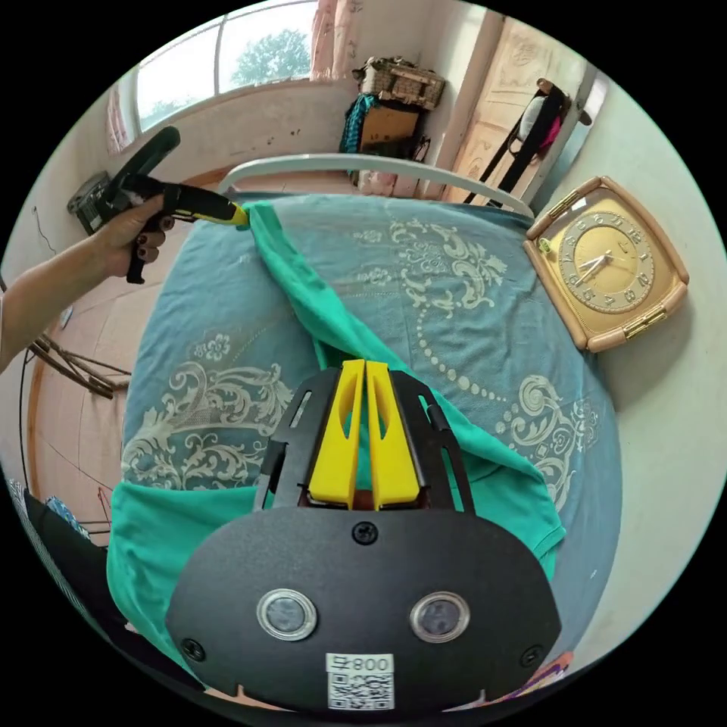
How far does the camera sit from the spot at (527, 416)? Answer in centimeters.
~26.4 centimeters
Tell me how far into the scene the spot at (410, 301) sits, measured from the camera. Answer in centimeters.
~31.0 centimeters
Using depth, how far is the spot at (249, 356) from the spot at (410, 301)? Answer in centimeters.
~24.2 centimeters
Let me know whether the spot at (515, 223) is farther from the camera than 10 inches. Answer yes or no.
yes
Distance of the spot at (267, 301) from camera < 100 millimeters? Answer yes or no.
no
